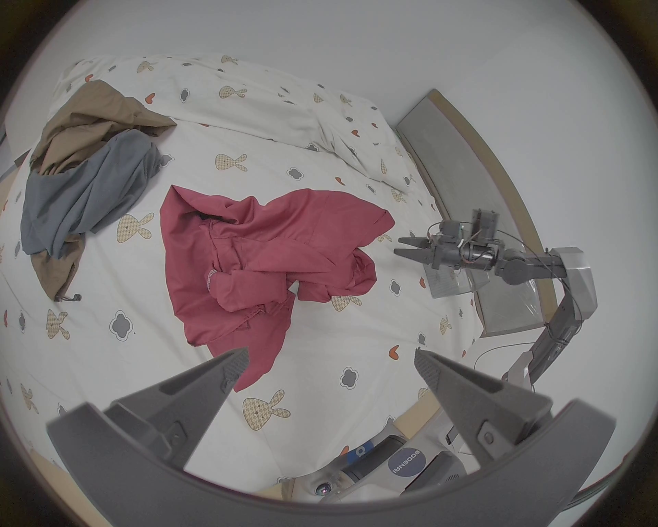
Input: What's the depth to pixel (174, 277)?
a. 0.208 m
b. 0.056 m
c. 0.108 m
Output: a. 0.208 m
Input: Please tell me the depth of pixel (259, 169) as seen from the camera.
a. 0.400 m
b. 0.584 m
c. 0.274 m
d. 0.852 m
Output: a. 0.400 m
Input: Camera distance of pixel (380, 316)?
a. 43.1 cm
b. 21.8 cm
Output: a. 43.1 cm
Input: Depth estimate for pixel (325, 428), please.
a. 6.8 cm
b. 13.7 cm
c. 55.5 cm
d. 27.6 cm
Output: d. 27.6 cm
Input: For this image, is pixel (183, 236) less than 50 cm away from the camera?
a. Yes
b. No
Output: a. Yes
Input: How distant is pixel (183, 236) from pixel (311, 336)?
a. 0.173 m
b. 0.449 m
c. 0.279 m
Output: c. 0.279 m
